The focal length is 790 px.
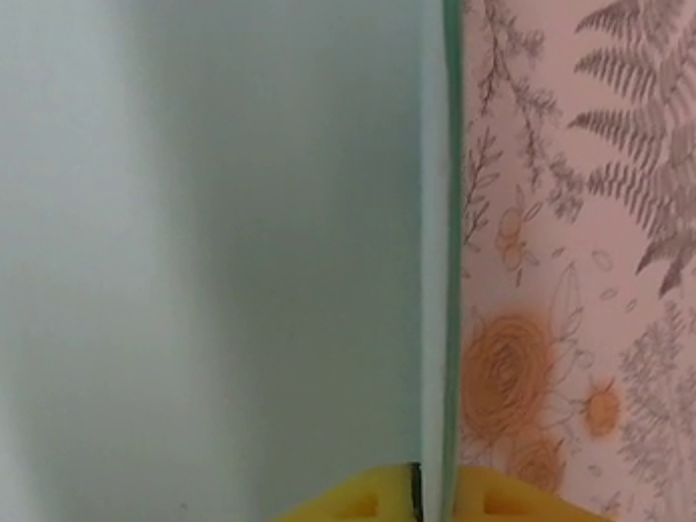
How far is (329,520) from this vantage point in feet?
0.26

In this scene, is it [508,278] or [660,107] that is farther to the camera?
[660,107]

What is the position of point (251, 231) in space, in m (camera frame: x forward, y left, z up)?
(0.177, 0.021, 0.007)

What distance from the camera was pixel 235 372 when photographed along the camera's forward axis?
0.18 meters

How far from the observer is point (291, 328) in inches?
7.11

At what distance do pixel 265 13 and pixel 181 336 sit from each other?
7.4 cm

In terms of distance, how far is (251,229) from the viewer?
0.18 meters

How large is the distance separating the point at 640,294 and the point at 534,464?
7.5 cm

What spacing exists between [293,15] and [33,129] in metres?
0.06

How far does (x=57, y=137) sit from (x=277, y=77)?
4.8 centimetres

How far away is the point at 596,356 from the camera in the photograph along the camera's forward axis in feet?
0.89

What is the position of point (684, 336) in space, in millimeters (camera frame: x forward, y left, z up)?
(304, -135, -30)

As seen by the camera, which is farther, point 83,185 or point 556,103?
point 556,103

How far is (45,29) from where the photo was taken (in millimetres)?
163

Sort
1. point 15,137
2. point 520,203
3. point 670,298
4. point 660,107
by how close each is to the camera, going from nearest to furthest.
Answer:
1. point 15,137
2. point 520,203
3. point 660,107
4. point 670,298

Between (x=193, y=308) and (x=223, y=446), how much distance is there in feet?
0.11

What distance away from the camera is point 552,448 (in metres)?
0.27

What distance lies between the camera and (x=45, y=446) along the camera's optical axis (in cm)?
18.4

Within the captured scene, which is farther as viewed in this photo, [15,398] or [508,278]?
[508,278]

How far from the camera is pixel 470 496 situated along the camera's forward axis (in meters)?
0.08

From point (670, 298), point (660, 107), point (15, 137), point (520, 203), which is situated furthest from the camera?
point (670, 298)

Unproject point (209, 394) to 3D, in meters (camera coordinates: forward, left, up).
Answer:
(0.182, 0.031, -0.030)

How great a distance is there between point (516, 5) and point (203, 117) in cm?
10.6
